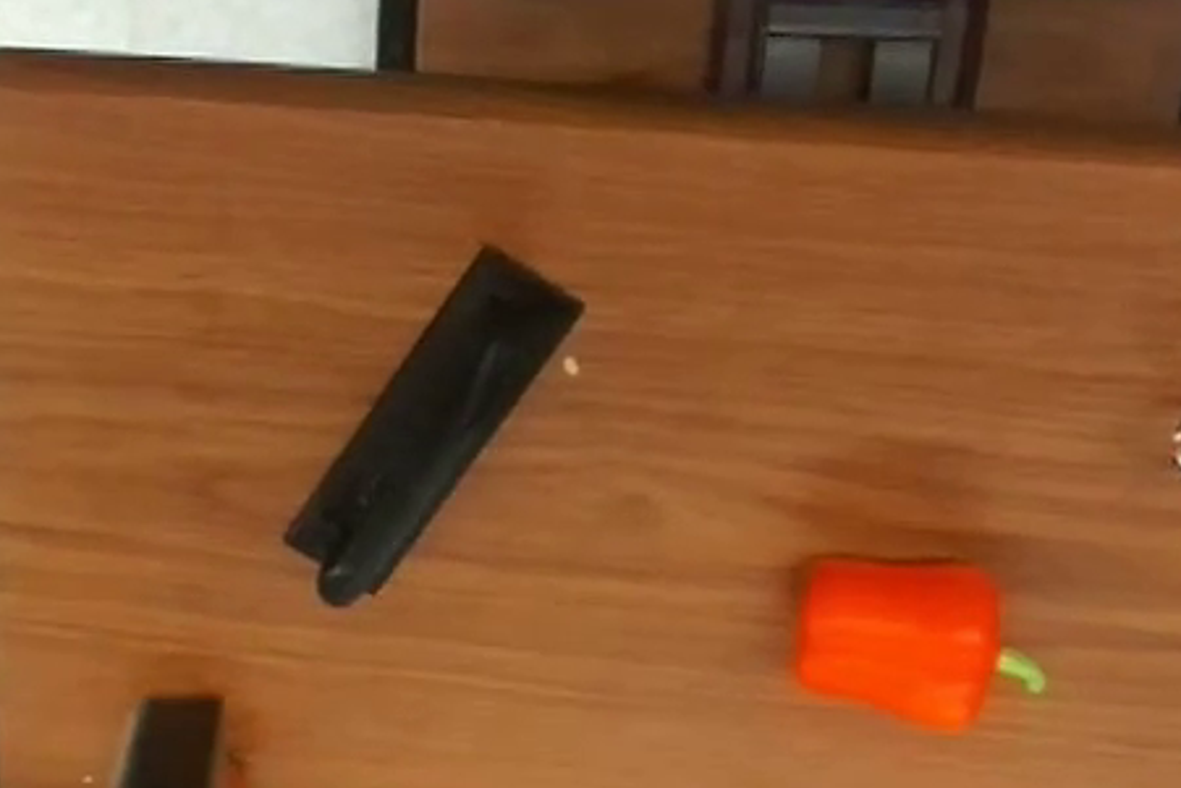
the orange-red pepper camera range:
55.7 cm
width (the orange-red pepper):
5.9 cm
